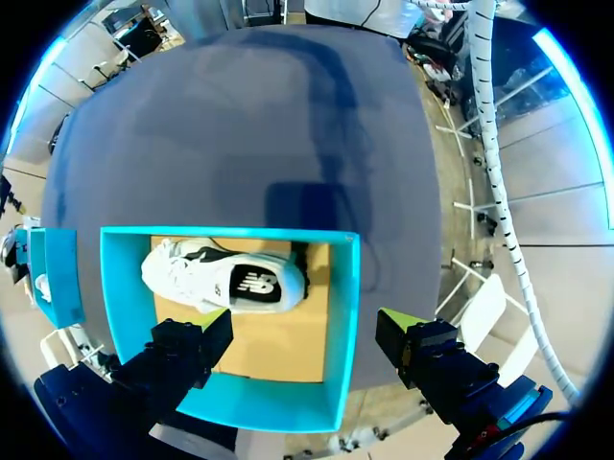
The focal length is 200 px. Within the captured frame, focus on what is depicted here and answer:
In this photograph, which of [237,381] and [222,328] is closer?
[222,328]

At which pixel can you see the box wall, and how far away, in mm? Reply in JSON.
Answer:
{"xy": [341, 317], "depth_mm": 242}

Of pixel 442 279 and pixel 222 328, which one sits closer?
pixel 222 328

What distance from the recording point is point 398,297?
0.347m

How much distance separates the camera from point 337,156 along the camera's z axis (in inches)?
13.81

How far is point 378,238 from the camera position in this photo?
13.70 inches

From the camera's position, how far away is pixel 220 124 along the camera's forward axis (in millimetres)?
345

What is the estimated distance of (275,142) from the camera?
13.68 inches

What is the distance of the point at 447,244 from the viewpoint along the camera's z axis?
1.162 meters

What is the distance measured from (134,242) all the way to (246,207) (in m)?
0.230

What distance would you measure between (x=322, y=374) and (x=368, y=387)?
0.398ft

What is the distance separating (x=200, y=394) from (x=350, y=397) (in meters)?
1.348

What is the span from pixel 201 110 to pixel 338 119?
0.976 ft

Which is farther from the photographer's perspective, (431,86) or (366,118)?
(431,86)

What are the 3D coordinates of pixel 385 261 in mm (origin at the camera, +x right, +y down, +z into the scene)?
(145, 48, 347)

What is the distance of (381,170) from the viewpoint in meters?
0.353

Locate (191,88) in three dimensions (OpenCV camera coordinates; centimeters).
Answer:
(-28.3, -36.3, 34.6)

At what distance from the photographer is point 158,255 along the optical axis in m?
0.256
